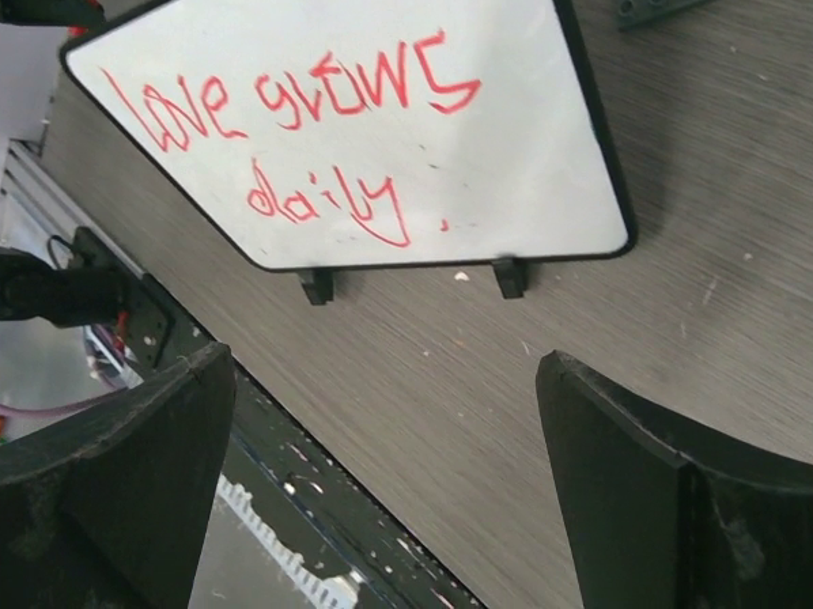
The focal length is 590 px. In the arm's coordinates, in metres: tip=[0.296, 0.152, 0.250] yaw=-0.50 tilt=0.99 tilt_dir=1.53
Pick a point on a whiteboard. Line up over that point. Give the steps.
Whiteboard: pixel (346, 91)
Where the gripper would land: (616, 311)
Offset right in the image: about -0.099 m
Offset up in the image: about 0.113 m
Image right, in the arm's axes = (cos(yaw), sin(yaw)) = (cos(-0.50), sin(-0.50)) = (0.878, -0.479)
Image up, in the arm's axes = (-sin(yaw), cos(yaw)) = (0.479, 0.878)
Move = offset right * image right + offset up * image up = -0.099 * (0.878, -0.479) + 0.113 * (0.479, 0.878) = (-0.033, 0.147) m
Goal = tip + move = (0.296, 0.152) + (-0.033, 0.147) = (0.263, 0.299) m
Length of the move = sqrt((-0.033)^2 + 0.147^2) = 0.151 m
Lined up before moving (within 0.02 m)? 0.151 >= 0.02, so no
